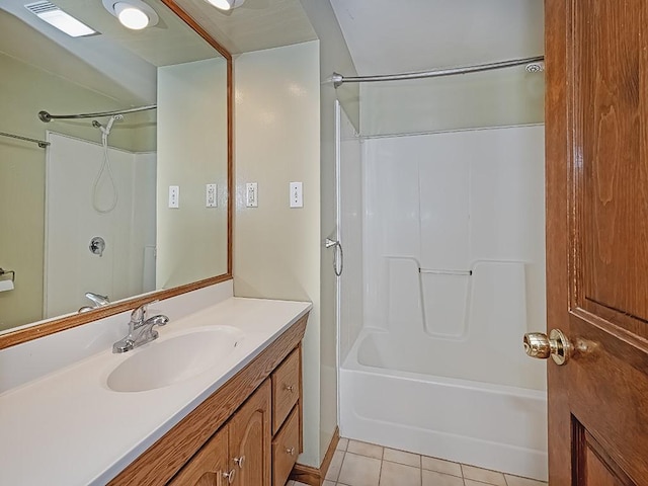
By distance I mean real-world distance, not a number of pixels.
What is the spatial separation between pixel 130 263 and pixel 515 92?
260 centimetres

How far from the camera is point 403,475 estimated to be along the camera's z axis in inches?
61.4

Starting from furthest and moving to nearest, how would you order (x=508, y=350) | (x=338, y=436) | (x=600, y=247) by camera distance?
(x=508, y=350) → (x=338, y=436) → (x=600, y=247)

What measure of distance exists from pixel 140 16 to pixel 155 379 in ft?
4.22

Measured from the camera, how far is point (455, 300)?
249 cm

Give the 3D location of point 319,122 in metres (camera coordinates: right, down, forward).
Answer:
(-0.02, -0.55, 1.48)

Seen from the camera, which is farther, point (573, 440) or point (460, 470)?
point (460, 470)

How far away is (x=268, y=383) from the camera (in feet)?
3.66

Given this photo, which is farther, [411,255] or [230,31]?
[411,255]

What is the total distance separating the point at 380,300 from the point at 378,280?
0.15 m

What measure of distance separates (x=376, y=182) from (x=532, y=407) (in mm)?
1775

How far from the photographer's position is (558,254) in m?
0.67

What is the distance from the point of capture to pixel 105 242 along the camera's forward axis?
1.10 m

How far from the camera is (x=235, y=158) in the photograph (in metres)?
1.62

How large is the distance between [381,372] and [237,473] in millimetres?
1031

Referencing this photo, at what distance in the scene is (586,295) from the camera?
57 cm

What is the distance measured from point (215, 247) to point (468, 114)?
204 centimetres

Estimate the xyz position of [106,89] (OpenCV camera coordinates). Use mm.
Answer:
(-727, -513, 1096)

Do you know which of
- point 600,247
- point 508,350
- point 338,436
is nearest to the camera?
point 600,247

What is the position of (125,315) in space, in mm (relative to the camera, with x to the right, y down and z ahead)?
(-641, 233, 1056)

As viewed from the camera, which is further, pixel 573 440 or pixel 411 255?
pixel 411 255

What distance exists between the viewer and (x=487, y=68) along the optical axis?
155 cm

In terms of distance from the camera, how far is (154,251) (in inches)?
50.9
